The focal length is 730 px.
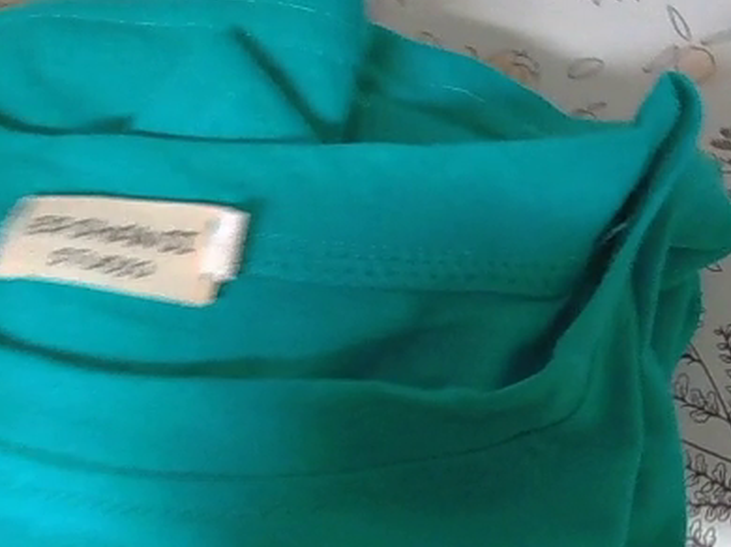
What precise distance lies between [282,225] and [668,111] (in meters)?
0.067

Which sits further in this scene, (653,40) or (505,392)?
(653,40)

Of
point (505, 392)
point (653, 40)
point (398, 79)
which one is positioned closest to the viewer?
point (505, 392)

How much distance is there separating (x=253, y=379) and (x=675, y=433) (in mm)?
75

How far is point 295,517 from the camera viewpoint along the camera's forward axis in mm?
109

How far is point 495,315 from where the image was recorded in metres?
0.115

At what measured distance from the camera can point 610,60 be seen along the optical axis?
177mm

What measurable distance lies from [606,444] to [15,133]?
0.381ft

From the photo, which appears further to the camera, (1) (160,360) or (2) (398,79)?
(2) (398,79)

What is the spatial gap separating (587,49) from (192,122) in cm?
10.1

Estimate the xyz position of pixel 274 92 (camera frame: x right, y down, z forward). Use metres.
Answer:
(-0.015, -0.031, 0.130)

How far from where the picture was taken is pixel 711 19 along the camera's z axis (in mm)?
173

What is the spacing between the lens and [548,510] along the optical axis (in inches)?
4.35

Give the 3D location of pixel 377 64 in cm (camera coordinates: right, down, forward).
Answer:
(0.3, -4.2, 15.1)

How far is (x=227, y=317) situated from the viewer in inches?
4.52

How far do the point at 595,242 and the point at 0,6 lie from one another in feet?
0.624

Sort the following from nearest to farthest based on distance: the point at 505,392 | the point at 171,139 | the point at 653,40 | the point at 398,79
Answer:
the point at 505,392 < the point at 171,139 < the point at 398,79 < the point at 653,40

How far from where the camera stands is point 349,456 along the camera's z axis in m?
0.109

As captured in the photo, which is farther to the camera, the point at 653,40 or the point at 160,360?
the point at 653,40

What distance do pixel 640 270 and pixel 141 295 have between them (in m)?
0.081

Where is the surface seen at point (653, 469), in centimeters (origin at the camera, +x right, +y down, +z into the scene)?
(5.0, 3.4, 12.1)

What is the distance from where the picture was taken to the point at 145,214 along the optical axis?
12.3 cm

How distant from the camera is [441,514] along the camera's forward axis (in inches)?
4.30
